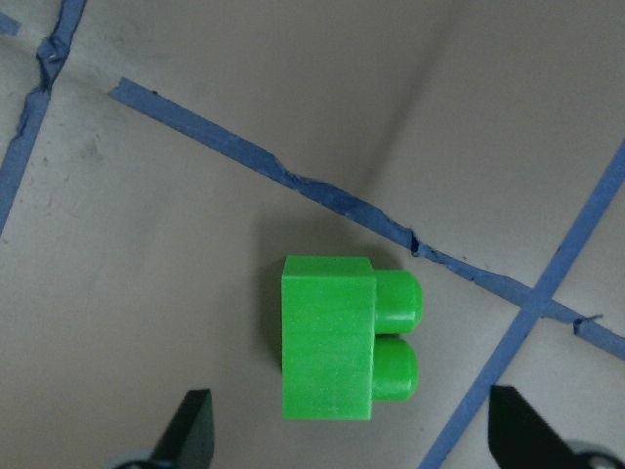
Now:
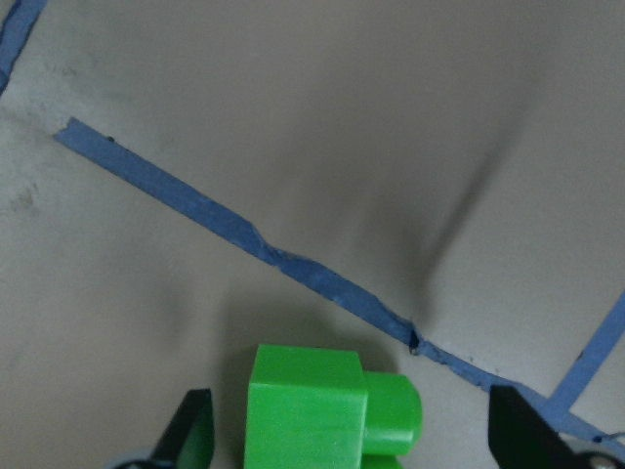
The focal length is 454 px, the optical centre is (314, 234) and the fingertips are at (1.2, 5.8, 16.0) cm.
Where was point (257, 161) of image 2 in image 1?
[274, 102]
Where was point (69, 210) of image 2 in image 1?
[126, 154]
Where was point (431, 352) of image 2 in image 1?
[429, 253]
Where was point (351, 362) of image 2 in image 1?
[362, 263]
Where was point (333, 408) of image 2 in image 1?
[349, 293]
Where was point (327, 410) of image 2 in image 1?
[345, 295]
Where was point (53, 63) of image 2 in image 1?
[104, 33]
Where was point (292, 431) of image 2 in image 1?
[318, 313]
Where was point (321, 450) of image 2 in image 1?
[342, 327]
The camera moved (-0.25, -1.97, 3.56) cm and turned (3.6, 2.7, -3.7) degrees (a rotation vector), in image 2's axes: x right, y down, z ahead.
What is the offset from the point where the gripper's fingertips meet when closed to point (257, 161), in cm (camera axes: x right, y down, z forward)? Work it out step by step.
Match in image 1: (274, 102)
Lens distortion: small
Corrected for the turn = (274, 102) rotated by (-3.6, -2.7, 3.7) degrees = (261, 129)
Disparity in y = 129 - 161 = -32 px
Pixels from centre = 129 - 234 = -105 px
Depth = (focal length · move down - pixels from centre · move ahead) / disparity = (454 · (-1.97) - (-105) · 3.56) / (-32) = (-894.38 - (-373.8)) / (-32) = -520.58 / (-32) = 16.3 cm
Right of the camera = (x - centre x) · depth / focal length = (257 - 314) · 16.3 / 454 = -2.0 cm
Down from the camera = (y - centre y) · depth / focal length = (161 - 234) · 16.3 / 454 = -2.6 cm
From the fingertips = (right, down, depth) - fingertips = (-2.0, -2.6, 16.3) - (1.2, 5.8, 16.0) = (-3.2, -8.4, 0.3) cm
Between the fingers? no
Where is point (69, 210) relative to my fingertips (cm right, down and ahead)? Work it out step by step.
Match in image 1: (126, 154)
Lens distortion: small
Corrected for the turn = (126, 154) rotated by (-3.6, -2.7, 3.7) degrees = (107, 169)
Disparity in y = 169 - 210 = -41 px
Pixels from centre = 169 - 234 = -65 px
Depth = (focal length · move down - pixels from centre · move ahead) / disparity = (454 · (-1.97) - (-65) · 3.56) / (-41) = (-894.38 - (-231.4)) / (-41) = -662.98 / (-41) = 16.2 cm
Right of the camera = (x - centre x) · depth / focal length = (69 - 314) · 16.2 / 454 = -8.7 cm
Down from the camera = (y - centre y) · depth / focal length = (210 - 234) · 16.2 / 454 = -0.9 cm
From the fingertips = (right, down, depth) - fingertips = (-8.7, -0.9, 16.2) - (1.2, 5.8, 16.0) = (-9.9, -6.7, 0.2) cm
Between the fingers? no
